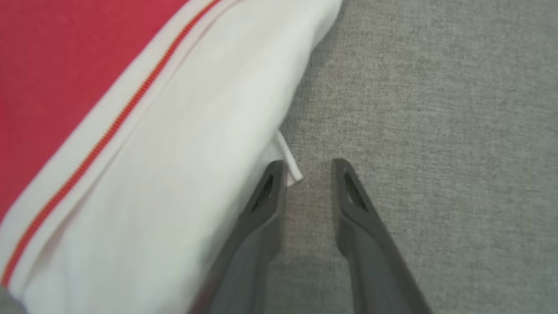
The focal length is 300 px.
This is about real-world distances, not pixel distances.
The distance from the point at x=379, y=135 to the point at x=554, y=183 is 6.5 cm.
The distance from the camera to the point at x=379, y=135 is 10.4 cm.
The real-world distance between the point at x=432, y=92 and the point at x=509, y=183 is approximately 4.1 cm.
